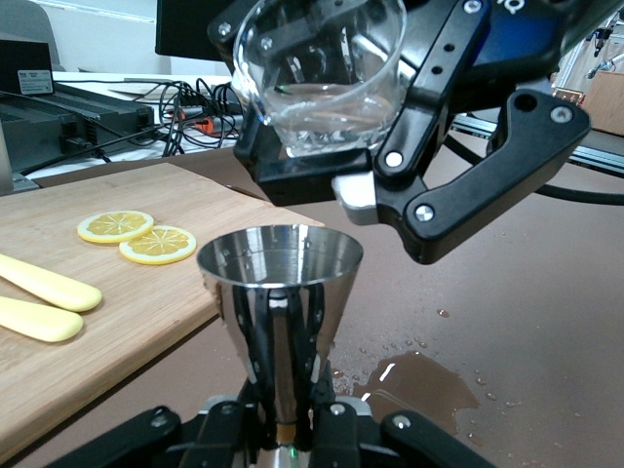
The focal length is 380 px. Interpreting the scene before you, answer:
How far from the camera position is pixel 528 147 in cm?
12.0

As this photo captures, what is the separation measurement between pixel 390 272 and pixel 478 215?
0.865 feet

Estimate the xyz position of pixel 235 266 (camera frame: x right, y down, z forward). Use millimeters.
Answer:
(-25, 9, 116)

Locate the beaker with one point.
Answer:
(322, 78)

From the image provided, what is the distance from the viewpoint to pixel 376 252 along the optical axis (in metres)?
0.412

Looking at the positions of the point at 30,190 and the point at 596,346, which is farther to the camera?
the point at 30,190

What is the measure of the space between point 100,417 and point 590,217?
0.781 meters

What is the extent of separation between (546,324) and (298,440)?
31.6cm

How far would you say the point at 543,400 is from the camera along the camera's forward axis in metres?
0.262

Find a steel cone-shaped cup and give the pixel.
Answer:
(281, 284)

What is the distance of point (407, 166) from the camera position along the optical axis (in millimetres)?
125

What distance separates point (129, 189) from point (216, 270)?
0.340m

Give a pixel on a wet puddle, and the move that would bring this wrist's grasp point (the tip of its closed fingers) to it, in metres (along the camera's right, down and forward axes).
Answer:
[419, 381], offset (0.082, 0.036, 0.093)

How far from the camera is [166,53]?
31.23 inches

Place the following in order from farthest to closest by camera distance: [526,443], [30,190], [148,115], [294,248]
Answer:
[148,115] → [30,190] → [526,443] → [294,248]

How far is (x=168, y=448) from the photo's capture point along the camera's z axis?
0.346ft

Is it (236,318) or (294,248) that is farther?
(294,248)

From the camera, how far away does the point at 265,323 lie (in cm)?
9.1

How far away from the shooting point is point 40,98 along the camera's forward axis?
514 mm

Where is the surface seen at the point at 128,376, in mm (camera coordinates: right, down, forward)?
(-109, 81, 219)
